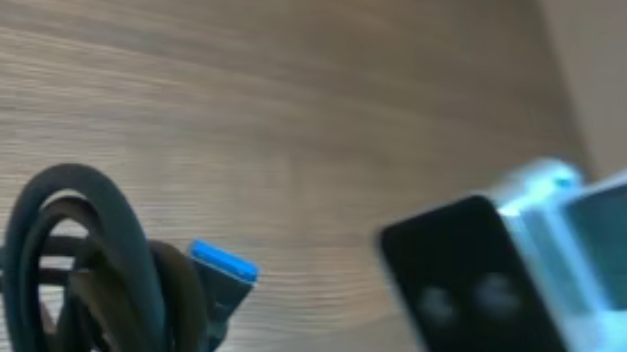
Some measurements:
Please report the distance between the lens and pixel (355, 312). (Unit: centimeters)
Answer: 43.0 cm
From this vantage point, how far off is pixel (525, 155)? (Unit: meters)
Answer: 0.675 m
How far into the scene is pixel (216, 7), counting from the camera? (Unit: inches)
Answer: 16.3 in
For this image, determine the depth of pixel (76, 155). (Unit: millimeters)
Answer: 309 mm
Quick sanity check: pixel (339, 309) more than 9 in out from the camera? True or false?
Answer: True
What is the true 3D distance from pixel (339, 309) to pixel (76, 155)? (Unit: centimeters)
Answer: 18.0 cm
